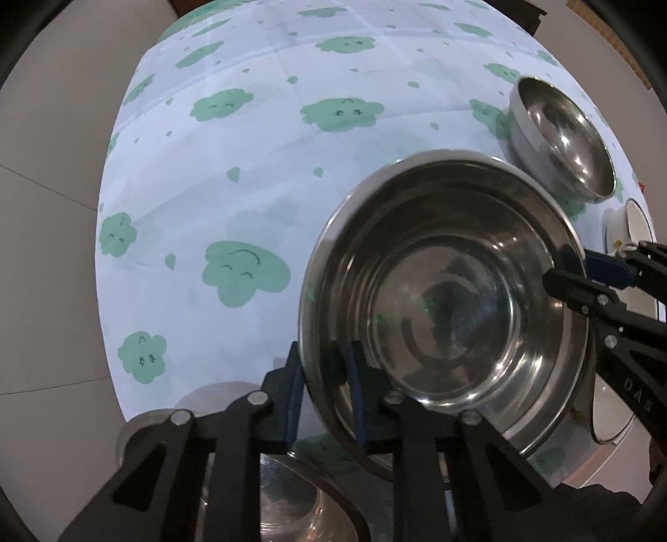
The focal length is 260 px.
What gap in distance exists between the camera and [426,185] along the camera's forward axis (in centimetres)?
12.0

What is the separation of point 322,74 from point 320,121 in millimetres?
71

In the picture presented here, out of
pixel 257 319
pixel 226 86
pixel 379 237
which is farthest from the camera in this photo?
pixel 226 86

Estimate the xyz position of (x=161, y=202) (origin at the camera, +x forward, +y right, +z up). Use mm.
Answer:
(183, -147, 73)

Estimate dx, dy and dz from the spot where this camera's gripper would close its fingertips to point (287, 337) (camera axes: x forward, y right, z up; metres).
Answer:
(0.034, -0.026, 0.000)

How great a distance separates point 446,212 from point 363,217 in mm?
61

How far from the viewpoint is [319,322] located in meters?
0.106

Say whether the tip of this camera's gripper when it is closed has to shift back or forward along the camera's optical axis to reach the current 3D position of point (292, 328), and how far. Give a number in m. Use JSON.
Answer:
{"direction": "forward", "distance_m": 0.035}

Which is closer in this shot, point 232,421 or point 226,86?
point 232,421

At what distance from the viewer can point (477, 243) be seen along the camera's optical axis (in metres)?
0.146

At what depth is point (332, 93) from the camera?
18.0 cm

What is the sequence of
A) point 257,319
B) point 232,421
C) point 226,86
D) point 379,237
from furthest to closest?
point 226,86
point 257,319
point 379,237
point 232,421

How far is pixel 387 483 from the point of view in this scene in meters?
0.147

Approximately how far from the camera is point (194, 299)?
0.172 m

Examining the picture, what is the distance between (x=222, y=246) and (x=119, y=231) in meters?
0.130

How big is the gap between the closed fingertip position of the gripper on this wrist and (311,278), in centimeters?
4.6

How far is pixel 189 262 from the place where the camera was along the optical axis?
0.175m

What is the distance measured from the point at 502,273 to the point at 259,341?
0.175 meters

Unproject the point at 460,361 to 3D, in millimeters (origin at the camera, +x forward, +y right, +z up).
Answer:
(149, 90, -51)

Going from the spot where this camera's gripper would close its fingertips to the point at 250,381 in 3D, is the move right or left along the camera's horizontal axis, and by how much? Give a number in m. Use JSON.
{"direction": "left", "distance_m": 0.053}

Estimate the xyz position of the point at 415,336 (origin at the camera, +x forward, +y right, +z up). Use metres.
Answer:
(0.152, 0.056, -0.033)

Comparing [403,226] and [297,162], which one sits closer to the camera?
[403,226]

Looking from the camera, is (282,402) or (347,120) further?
(347,120)

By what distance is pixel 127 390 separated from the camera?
169 millimetres

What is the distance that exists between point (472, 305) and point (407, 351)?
5.5 cm

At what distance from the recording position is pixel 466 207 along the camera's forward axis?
13.3 centimetres

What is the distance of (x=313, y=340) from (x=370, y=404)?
0.124ft
